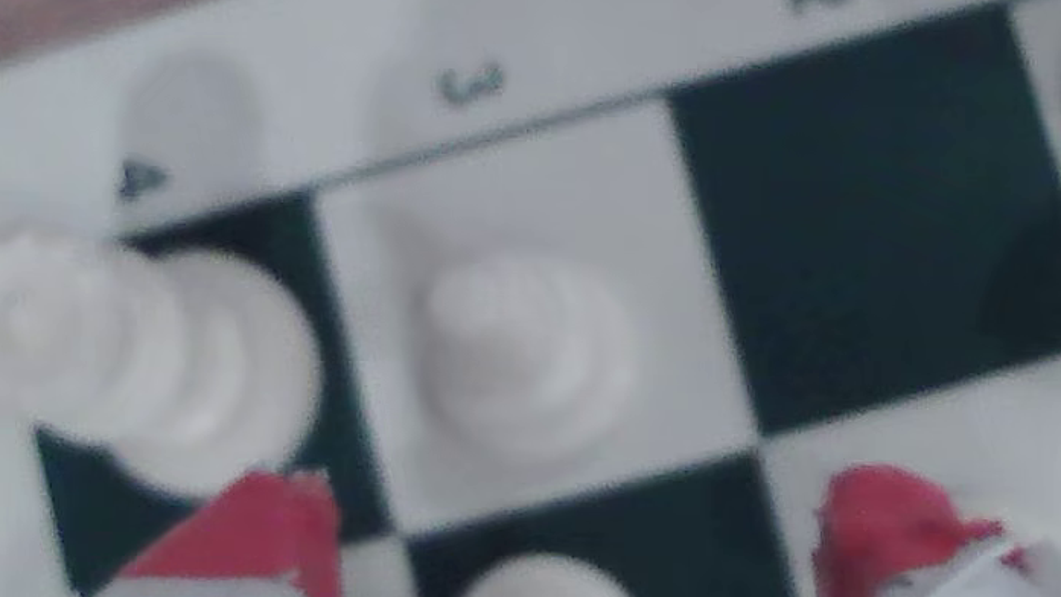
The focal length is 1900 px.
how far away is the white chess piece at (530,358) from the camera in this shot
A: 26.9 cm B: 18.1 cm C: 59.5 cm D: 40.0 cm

B

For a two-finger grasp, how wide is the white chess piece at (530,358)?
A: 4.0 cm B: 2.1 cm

B

